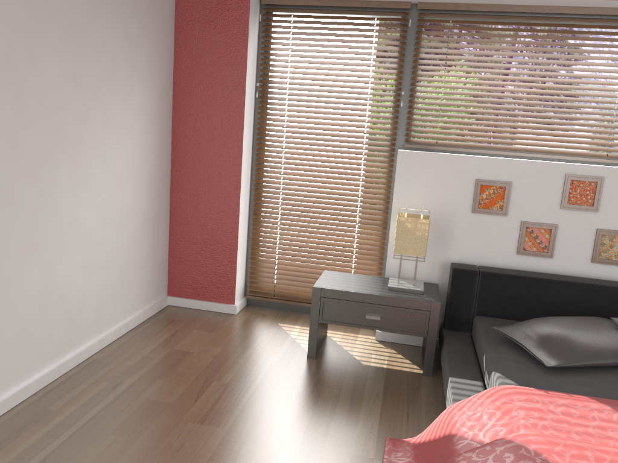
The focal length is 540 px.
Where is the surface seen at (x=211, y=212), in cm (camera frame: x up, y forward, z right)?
(13, 360, -66)

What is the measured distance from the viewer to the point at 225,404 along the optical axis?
2480 mm

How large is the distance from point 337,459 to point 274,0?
276cm

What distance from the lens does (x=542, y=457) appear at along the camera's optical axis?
1.61 m

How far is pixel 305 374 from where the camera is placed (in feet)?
9.35

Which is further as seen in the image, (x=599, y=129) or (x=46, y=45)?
(x=599, y=129)

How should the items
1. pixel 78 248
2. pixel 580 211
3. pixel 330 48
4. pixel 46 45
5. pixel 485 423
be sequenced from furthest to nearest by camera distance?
pixel 330 48 > pixel 580 211 > pixel 78 248 > pixel 46 45 > pixel 485 423

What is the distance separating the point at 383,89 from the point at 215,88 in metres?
1.08

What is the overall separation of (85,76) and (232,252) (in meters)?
1.48

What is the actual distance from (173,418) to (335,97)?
2.18 metres

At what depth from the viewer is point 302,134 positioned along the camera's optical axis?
143 inches

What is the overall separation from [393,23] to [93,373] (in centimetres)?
267

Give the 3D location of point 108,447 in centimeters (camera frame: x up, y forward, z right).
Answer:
(-84, 209, -78)

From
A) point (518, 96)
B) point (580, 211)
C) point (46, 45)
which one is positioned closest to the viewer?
point (46, 45)

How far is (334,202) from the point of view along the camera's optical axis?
362cm

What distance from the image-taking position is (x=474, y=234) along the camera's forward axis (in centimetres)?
319

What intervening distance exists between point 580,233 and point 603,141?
62cm

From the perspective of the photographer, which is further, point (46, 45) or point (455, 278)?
point (455, 278)

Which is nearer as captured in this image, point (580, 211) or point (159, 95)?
point (580, 211)

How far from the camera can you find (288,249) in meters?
3.73

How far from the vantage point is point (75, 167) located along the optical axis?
2.60 m

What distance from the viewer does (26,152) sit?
7.40ft

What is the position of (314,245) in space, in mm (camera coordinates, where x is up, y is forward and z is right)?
(-94, 3702, 35)
